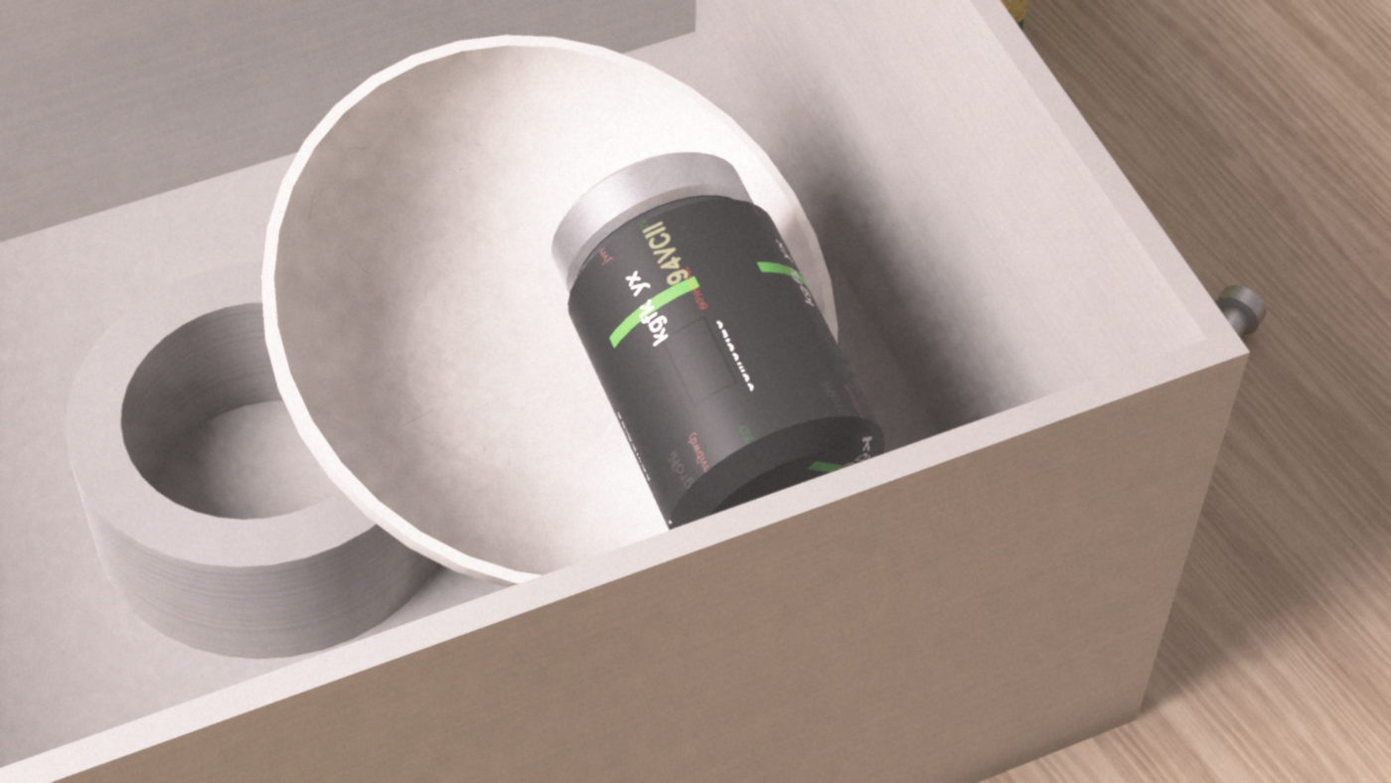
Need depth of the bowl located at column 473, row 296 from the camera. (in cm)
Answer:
73.9 cm.
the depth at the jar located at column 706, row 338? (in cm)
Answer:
65.0 cm.
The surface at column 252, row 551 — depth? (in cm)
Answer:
70.2 cm.
